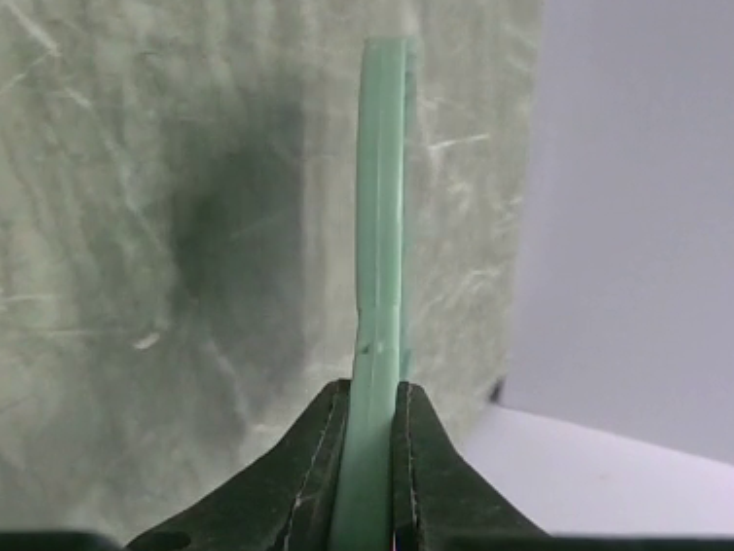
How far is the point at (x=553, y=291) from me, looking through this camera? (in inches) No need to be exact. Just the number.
26
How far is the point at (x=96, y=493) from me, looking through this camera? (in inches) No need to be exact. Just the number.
8
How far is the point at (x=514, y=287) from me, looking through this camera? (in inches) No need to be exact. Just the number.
25
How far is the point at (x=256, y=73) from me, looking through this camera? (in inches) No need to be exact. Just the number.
10
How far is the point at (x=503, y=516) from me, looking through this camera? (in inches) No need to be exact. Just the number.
3
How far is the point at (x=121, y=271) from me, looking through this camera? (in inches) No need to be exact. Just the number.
8
